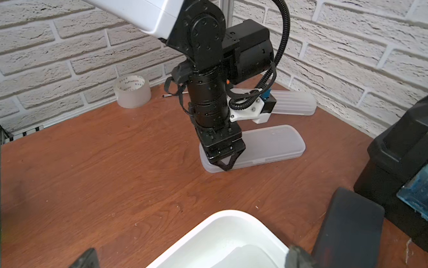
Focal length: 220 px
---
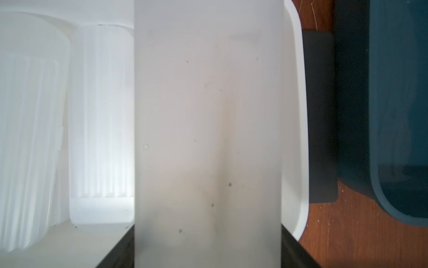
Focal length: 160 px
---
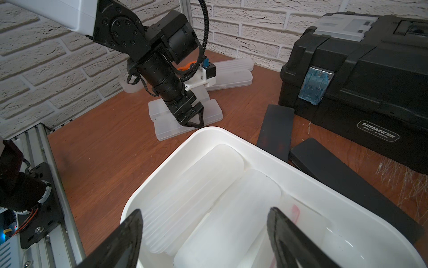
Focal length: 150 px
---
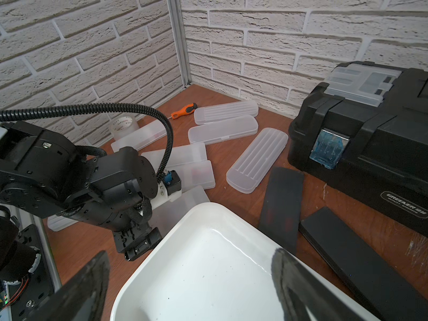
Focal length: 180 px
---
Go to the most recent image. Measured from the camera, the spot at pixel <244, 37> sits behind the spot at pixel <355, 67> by 8 inches.
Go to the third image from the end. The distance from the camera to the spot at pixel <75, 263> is 6 inches.
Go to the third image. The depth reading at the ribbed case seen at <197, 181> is 12 inches.
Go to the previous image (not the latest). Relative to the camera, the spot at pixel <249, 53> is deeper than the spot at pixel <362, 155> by 13 inches.
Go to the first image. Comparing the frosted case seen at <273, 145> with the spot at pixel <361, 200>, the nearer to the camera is the spot at pixel <361, 200>.
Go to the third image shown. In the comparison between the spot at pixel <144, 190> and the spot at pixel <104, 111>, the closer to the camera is the spot at pixel <144, 190>.
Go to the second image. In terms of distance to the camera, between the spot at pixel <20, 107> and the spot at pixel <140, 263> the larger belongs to the spot at pixel <20, 107>.
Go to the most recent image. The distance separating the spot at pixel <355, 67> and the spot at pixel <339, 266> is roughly 14 inches.
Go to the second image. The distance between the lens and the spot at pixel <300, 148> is 6 inches.
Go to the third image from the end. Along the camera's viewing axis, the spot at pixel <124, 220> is 7 inches out.
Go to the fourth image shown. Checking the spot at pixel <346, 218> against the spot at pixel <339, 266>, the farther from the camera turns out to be the spot at pixel <346, 218>.
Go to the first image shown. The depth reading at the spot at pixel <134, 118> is 22 inches.
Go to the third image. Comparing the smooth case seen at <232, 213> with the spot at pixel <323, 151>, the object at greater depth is the spot at pixel <323, 151>.
